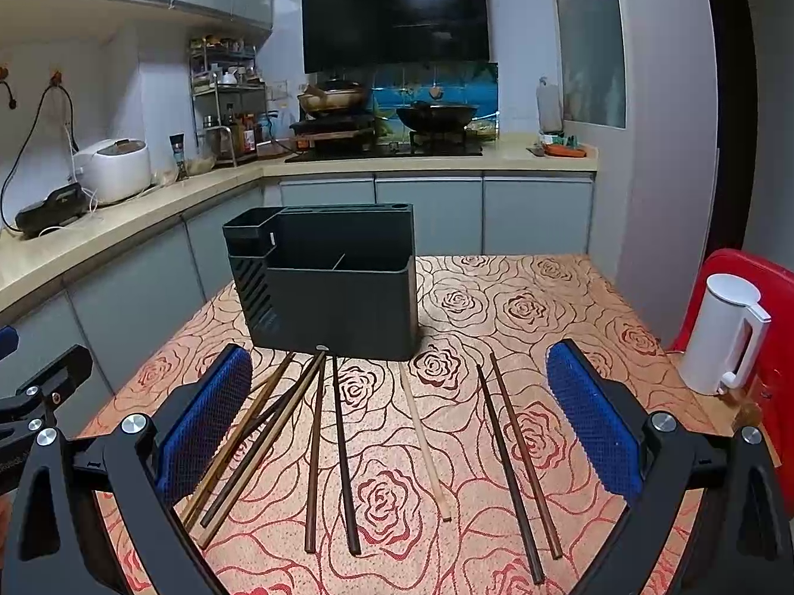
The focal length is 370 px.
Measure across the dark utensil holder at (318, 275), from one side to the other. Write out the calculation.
Physical size ≈ 16.0 cm
Opposite edges: (319, 206), (322, 344)
Size in the image = sqrt((322 - 319)^2 + (344 - 206)^2) = 138 px
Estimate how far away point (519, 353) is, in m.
0.40
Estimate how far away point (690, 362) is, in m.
0.56
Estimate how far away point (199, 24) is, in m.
1.18
